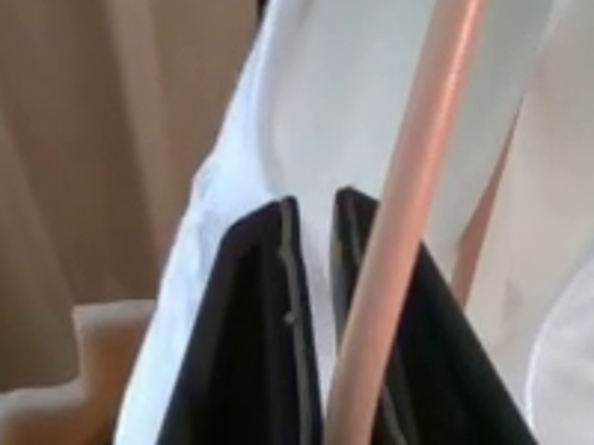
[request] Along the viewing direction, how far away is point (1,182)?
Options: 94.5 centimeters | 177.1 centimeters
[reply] 94.5 centimeters
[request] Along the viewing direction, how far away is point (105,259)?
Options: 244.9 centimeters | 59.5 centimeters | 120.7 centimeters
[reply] 120.7 centimeters
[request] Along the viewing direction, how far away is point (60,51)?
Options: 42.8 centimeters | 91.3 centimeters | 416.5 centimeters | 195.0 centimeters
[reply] 91.3 centimeters
